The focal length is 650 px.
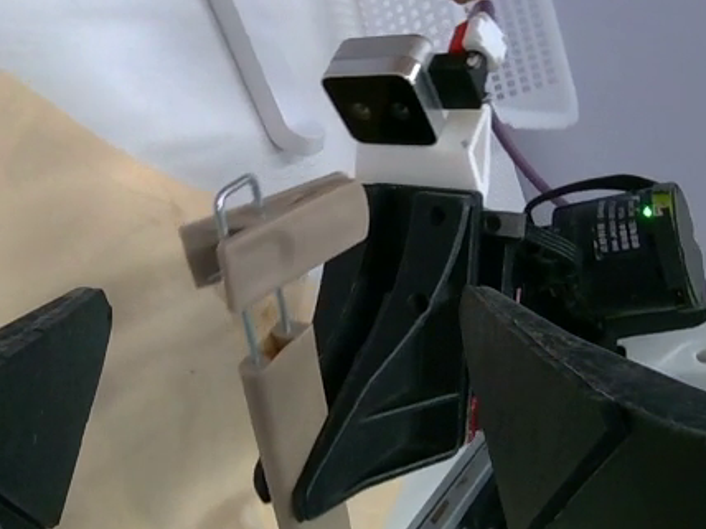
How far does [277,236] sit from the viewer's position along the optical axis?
0.577ft

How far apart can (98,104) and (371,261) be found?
183 millimetres

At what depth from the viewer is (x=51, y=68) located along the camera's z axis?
0.311 meters

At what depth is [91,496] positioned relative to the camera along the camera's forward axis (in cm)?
29.3

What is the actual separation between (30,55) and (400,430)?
0.249 m

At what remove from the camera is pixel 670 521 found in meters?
0.069

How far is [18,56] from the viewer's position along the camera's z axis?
29.8 centimetres

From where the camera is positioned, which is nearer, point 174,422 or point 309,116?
point 174,422

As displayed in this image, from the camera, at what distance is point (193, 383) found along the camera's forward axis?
1.148 feet

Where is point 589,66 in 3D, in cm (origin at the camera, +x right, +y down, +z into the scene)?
(28.1, -23.6, 77.3)

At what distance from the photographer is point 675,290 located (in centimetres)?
27.3

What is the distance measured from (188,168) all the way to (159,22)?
0.093 m

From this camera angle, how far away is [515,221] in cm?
24.9

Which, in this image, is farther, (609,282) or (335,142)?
(335,142)

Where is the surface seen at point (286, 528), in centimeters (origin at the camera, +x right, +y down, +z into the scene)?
(-2.1, 8.3, 20.8)

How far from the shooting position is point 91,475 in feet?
0.964

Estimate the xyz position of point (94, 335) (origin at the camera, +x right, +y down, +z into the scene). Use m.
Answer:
(-0.057, 0.016, 0.140)

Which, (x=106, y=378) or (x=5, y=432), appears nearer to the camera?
(x=5, y=432)

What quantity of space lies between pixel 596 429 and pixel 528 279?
21.6cm

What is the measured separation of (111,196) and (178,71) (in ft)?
0.330

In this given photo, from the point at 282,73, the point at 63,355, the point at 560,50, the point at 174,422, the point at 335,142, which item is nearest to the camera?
the point at 63,355

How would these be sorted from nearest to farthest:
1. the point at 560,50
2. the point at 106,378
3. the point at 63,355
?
the point at 63,355 → the point at 106,378 → the point at 560,50

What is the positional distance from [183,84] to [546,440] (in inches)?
13.39
